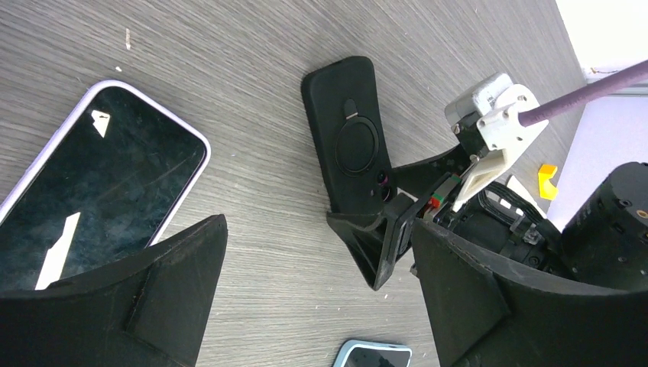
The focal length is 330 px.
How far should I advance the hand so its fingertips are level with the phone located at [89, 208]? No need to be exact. Approximately 1 in
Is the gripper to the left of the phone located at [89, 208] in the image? Nope
